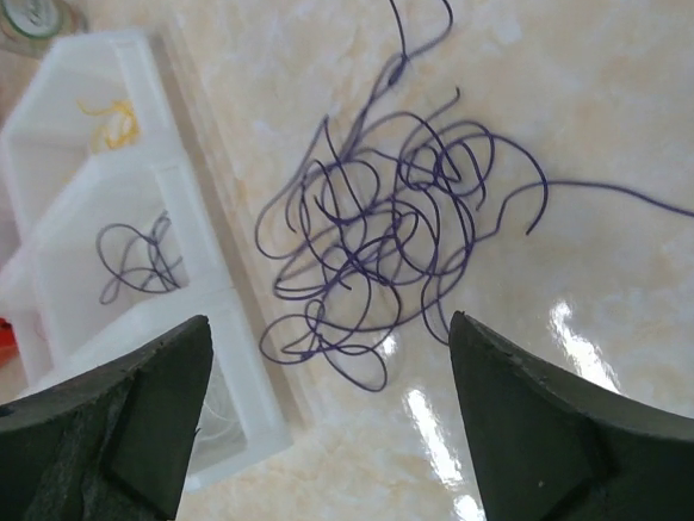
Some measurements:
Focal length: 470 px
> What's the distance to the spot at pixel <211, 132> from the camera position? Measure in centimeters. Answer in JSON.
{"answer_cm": 38.9}
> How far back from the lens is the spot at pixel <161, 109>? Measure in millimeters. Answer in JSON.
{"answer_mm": 373}
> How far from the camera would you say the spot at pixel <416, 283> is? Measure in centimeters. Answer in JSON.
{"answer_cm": 29.1}
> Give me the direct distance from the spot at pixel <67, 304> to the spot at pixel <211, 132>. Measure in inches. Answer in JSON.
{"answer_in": 8.0}
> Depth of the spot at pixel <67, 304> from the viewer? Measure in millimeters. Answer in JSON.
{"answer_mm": 416}
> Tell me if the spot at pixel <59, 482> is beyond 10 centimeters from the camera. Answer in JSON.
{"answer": false}
